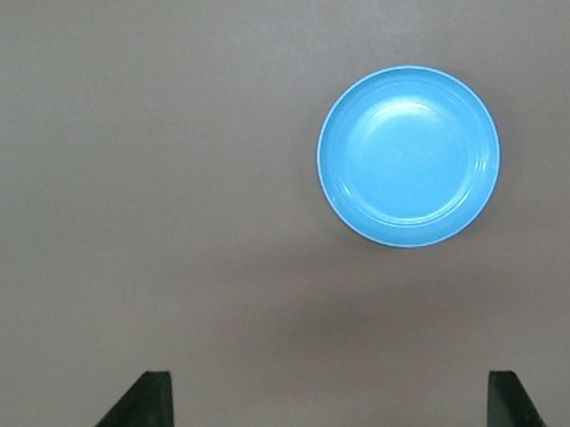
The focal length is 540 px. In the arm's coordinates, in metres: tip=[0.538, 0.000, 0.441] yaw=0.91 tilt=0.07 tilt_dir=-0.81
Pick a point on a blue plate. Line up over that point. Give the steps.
Blue plate: at (408, 158)
Spot straight below the gripper: (360, 175)
Offset right in the picture ≈ 0.054 m
Offset up in the picture ≈ 0.018 m
Picture right, in the arm's axes = (cos(yaw), sin(yaw)) = (cos(0.91), sin(0.91)) = (0.614, 0.790)
Picture up, in the arm's axes = (-sin(yaw), cos(yaw)) = (-0.790, 0.614)
Move = offset right × picture right + offset up × picture up = 0.054 × (0.614, 0.790) + 0.018 × (-0.790, 0.614) = (0.019, 0.054) m
Goal = tip + move = (0.538, 0.000) + (0.019, 0.054) = (0.557, 0.054) m
Distance to move = √(0.019² + 0.054²) = 0.057 m
Lined up before moving (within 0.02 m)? 0.057 ≥ 0.02, so no
